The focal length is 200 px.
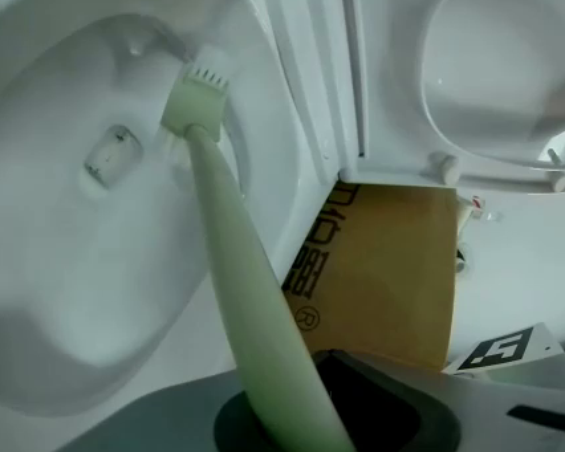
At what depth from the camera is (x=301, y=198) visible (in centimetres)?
25.8

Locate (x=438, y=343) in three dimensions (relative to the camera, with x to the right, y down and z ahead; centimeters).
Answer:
(18.9, 14.8, 17.3)

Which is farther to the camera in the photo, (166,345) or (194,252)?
(194,252)

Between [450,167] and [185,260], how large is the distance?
0.41m

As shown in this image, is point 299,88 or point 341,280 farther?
point 341,280

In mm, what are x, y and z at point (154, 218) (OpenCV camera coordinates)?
(-188, -14, 285)

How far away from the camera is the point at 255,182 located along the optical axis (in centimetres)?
27.5

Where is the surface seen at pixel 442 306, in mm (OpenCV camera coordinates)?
(212, 108, 199)

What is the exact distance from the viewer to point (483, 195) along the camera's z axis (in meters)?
0.41

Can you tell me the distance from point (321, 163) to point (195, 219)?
19.9cm

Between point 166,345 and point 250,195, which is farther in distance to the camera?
point 250,195

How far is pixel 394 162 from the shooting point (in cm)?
28.7

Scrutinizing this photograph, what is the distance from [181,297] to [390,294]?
0.901 feet

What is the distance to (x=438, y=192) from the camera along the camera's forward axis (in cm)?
31.2

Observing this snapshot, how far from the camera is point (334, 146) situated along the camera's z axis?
270 mm

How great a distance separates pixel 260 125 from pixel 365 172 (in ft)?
0.62

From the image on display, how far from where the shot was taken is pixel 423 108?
180 mm

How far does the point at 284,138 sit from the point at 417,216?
0.826 ft

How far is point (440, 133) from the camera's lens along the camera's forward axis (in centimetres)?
19.4

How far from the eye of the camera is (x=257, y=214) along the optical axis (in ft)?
0.87

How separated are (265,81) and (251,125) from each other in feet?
0.20
